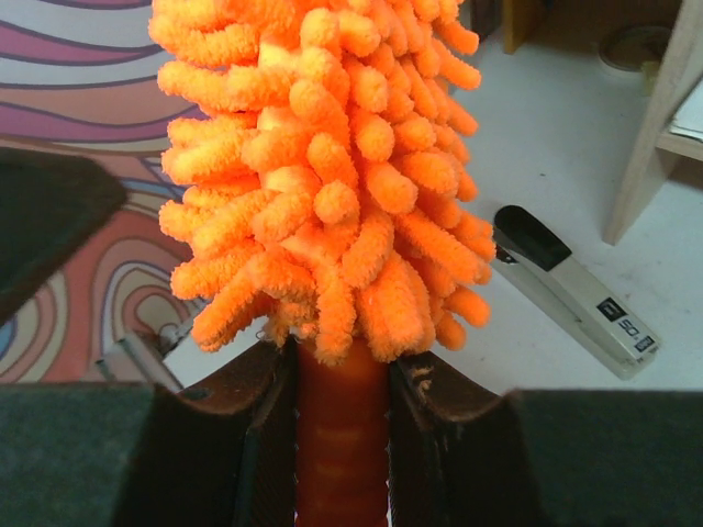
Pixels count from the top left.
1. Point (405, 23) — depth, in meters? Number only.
0.093
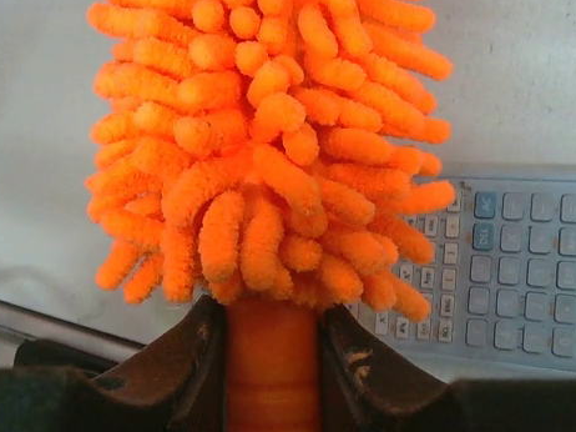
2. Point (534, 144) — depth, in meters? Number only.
0.214
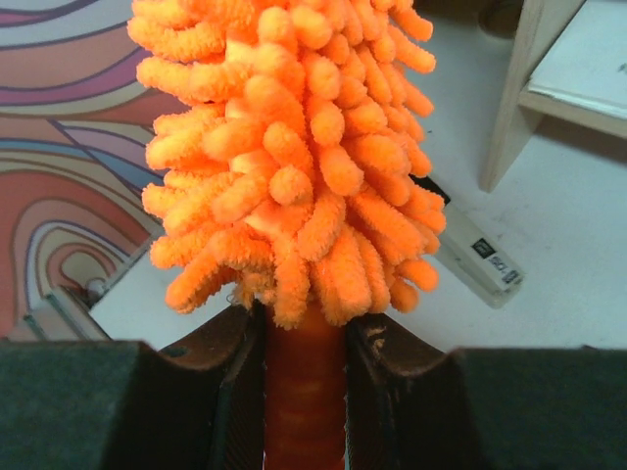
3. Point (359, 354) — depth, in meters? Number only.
0.083
